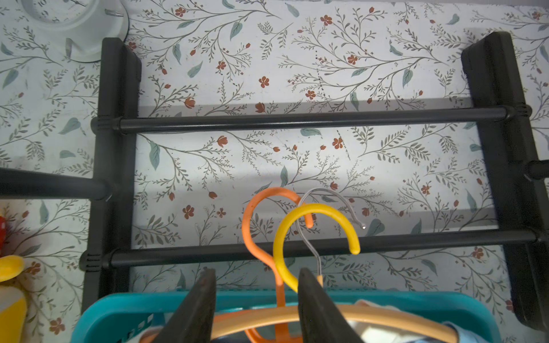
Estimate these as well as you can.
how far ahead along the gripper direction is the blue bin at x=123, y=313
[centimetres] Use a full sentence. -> The along-axis distance from the fingertips to the blue bin at x=123, y=313 works out to 2.8cm.
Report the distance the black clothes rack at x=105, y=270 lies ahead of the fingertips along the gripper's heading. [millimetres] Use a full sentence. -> The approach-axis offset between the TCP and the black clothes rack at x=105, y=270 is 87mm.
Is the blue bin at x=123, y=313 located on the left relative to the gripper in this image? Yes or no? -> Yes.
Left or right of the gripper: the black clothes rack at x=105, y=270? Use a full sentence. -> Relative to the end effector, the black clothes rack at x=105, y=270 falls on the left.
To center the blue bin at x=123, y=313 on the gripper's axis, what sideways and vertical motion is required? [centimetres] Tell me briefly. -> The gripper should go 11.3cm left and 8.2cm down.
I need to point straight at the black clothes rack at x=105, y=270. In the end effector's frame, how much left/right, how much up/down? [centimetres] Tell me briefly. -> Move the gripper 18.0cm left and 11.1cm down.
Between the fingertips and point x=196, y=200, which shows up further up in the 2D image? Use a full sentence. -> Point x=196, y=200 is further up in the 2D image.
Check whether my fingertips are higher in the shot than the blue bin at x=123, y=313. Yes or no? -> Yes.
